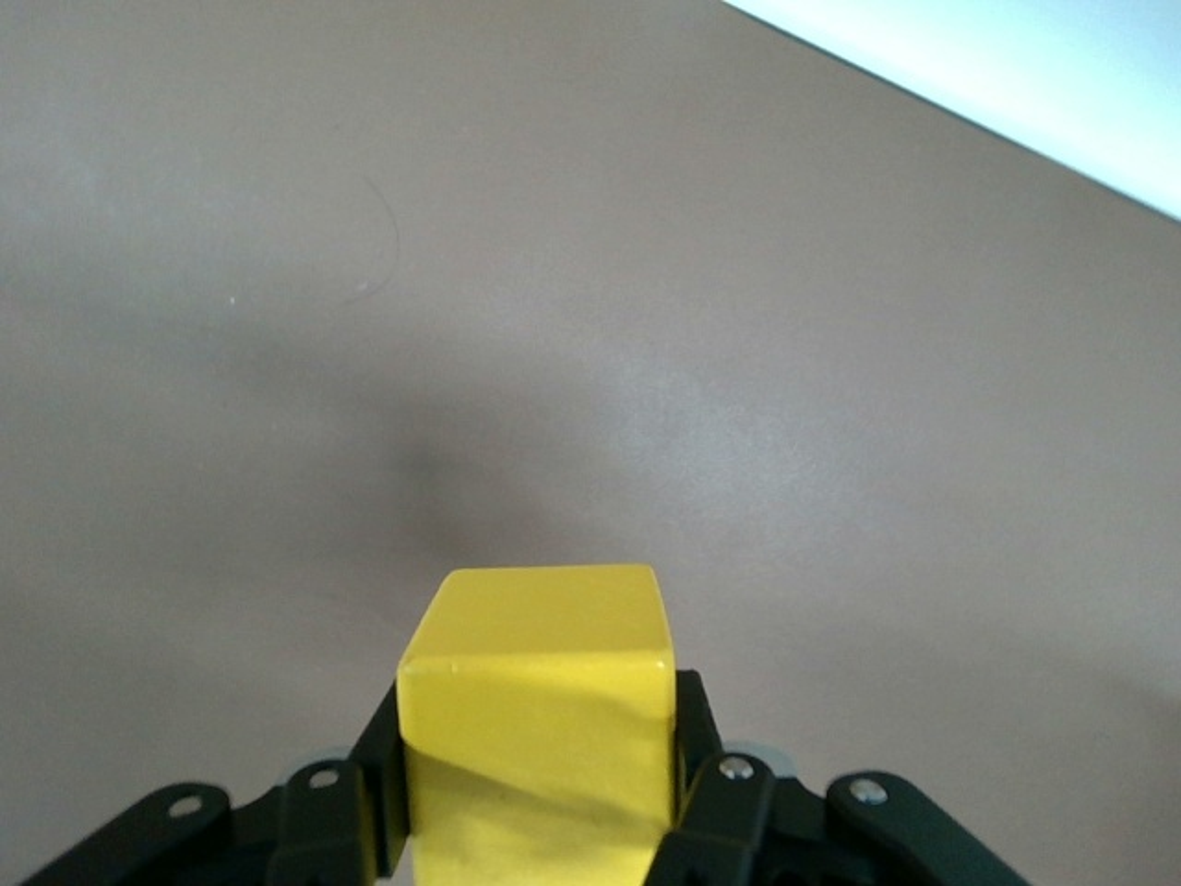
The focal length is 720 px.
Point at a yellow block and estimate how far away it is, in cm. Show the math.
Pixel: (536, 672)
Endpoints: (401, 725), (672, 725)
Span in the image = 672 - 401 = 271 px
Actual span ≈ 4.8 cm
Distance from the camera = focal length · actual span / span in the image = 720 · 4.8 / 271 = 12.8 cm
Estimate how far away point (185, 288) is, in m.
0.311
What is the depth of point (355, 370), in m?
0.315
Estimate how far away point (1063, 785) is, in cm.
33.0
